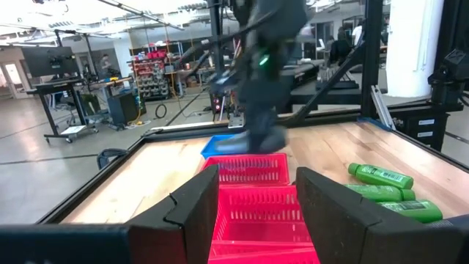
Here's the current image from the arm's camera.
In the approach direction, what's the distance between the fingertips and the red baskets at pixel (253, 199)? 23.2 centimeters
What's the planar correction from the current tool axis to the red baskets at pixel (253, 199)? right: 1.6 centimeters, down: 17.7 centimeters
